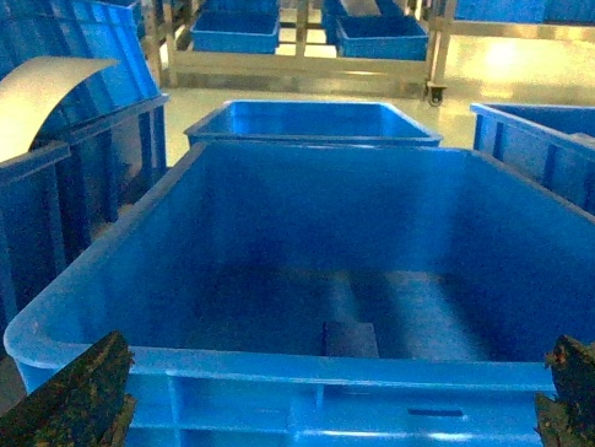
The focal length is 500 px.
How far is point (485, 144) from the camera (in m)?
0.911
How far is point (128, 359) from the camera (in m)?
0.107
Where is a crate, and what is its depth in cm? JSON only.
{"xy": [356, 117], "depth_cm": 98.1}
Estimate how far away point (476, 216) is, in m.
0.526
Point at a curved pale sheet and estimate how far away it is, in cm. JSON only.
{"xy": [10, 119], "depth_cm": 48.8}
